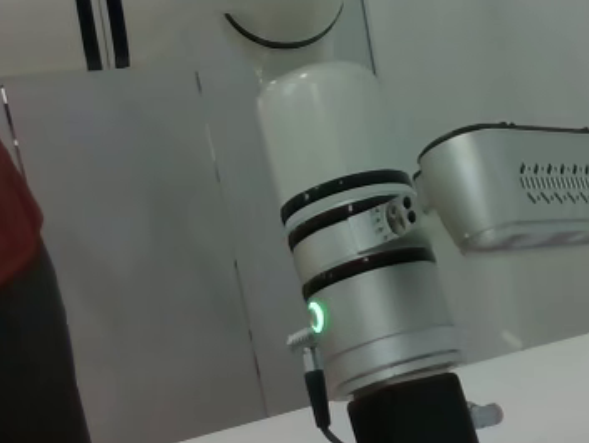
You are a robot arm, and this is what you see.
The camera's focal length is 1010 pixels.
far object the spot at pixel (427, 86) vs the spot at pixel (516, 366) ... the spot at pixel (427, 86)
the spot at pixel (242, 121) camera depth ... 2.08 m
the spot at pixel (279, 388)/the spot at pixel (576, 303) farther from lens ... the spot at pixel (279, 388)
